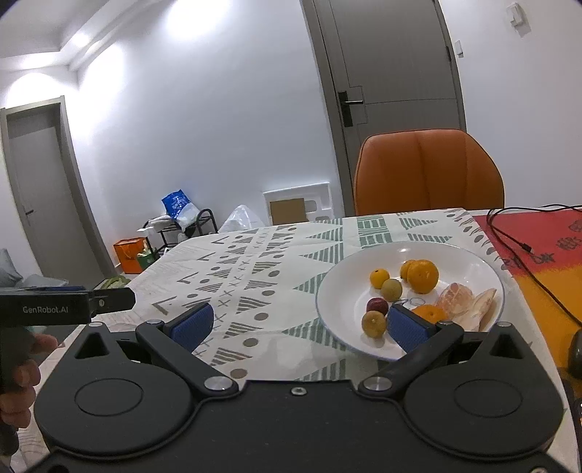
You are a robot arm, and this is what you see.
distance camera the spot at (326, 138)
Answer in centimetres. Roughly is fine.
166 cm
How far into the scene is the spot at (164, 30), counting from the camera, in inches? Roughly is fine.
58 in
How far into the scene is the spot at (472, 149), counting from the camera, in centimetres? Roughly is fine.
68 cm
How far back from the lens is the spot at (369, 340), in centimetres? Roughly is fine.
25 cm
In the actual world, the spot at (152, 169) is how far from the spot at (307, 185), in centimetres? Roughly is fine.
133 cm
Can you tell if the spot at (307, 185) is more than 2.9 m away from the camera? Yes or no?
No
